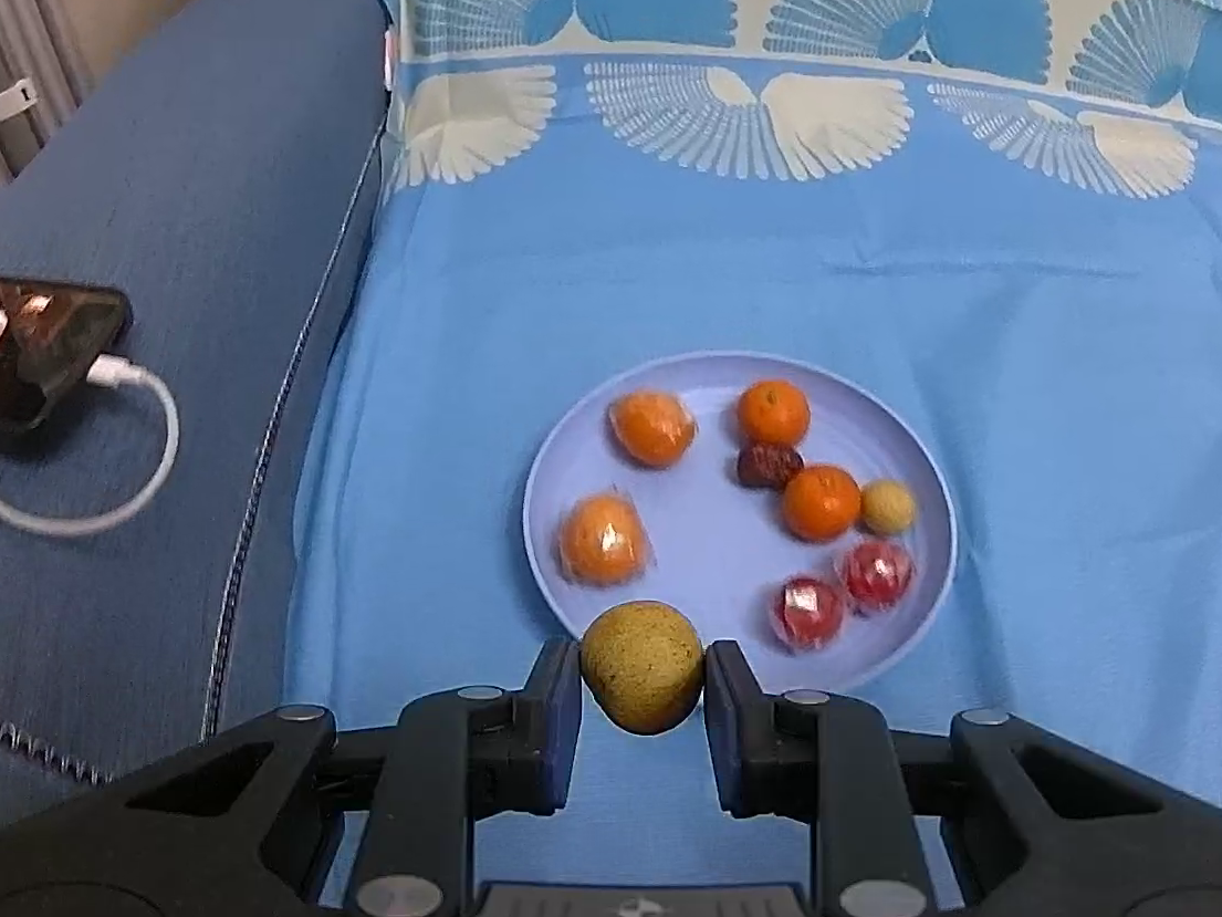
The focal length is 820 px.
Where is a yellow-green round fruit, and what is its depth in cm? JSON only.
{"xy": [643, 650], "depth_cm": 13.1}
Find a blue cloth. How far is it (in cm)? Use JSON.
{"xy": [1140, 392], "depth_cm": 44.4}
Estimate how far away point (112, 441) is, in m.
0.249
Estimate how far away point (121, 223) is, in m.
0.314
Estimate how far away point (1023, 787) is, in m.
0.076
